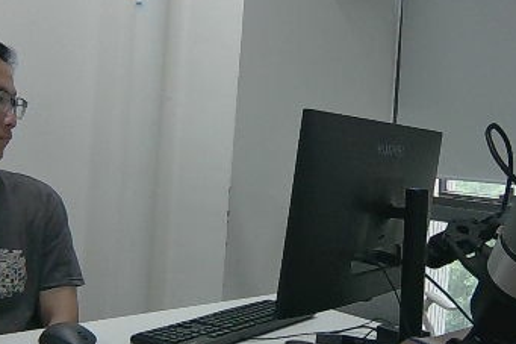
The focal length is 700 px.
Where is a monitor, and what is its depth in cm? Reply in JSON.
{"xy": [356, 234], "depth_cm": 118.7}
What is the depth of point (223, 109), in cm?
243.1
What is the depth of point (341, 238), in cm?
114.8
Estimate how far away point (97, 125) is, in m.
2.566
